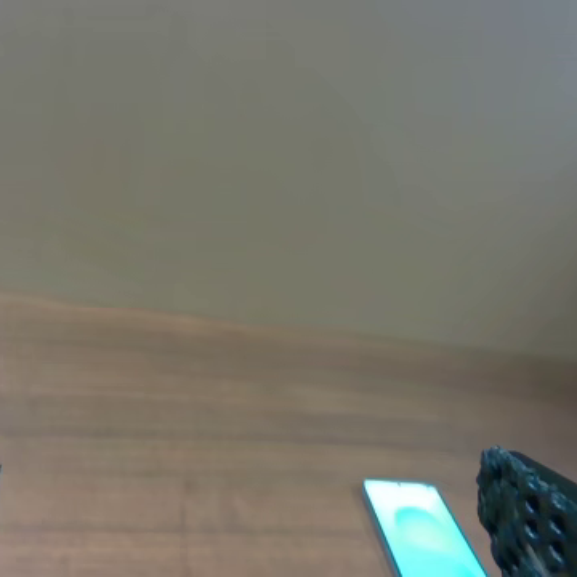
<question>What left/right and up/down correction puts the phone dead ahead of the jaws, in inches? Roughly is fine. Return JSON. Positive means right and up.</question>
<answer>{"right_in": 5, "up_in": -11}</answer>
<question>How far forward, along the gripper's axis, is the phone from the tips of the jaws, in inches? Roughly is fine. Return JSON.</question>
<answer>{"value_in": 8}</answer>
